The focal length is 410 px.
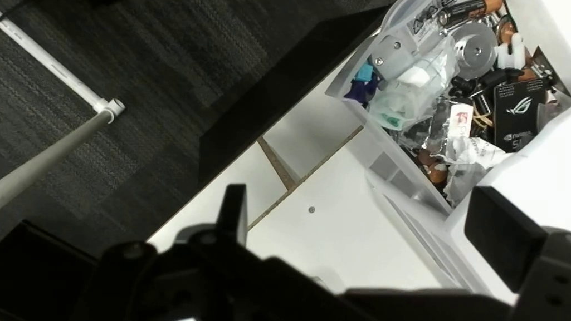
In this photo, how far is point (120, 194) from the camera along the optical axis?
4.040 ft

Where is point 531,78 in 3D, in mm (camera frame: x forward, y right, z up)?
(347, 206, 69)

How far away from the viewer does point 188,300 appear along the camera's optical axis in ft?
0.372

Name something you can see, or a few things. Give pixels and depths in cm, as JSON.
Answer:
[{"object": "battery", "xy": [469, 9], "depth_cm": 32.4}, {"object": "black packet", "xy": [520, 113], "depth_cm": 34.7}, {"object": "top drawer", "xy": [545, 26], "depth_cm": 31.9}, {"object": "silver disc", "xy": [475, 49], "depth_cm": 33.5}]

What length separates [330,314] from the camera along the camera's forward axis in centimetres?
7.8

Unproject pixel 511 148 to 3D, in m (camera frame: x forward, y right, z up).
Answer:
(0.356, 0.195, 0.010)

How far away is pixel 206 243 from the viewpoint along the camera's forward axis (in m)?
0.112

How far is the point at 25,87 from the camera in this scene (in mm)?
1109

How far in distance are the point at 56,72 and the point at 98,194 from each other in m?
0.367

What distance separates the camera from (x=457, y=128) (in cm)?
34.5

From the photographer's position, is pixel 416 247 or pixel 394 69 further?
pixel 416 247

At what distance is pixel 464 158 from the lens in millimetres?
325

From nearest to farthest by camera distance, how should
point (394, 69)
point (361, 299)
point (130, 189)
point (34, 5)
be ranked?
point (361, 299) < point (394, 69) < point (34, 5) < point (130, 189)

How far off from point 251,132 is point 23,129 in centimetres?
72.8

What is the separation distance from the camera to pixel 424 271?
52.8cm

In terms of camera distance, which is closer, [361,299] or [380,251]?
[361,299]

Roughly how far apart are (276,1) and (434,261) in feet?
2.965

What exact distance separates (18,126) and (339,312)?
4.269ft
